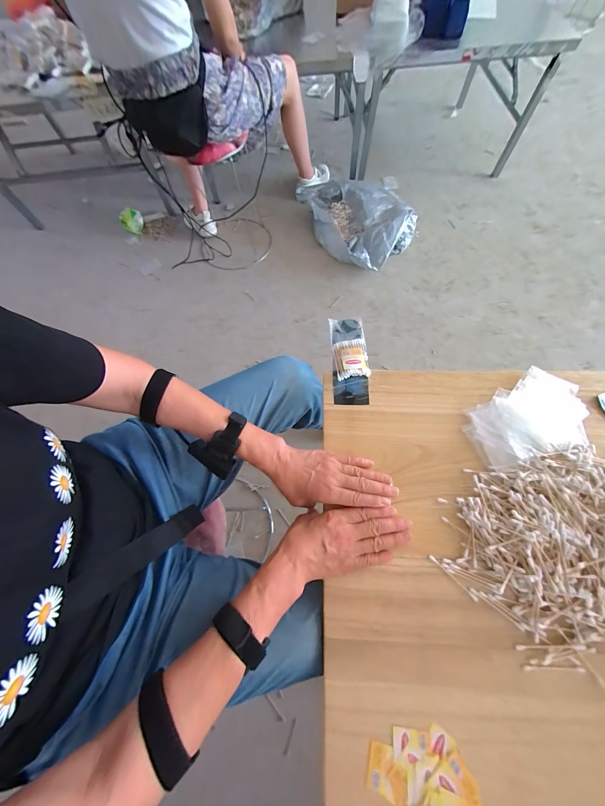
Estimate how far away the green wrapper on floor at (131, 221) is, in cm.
135.1
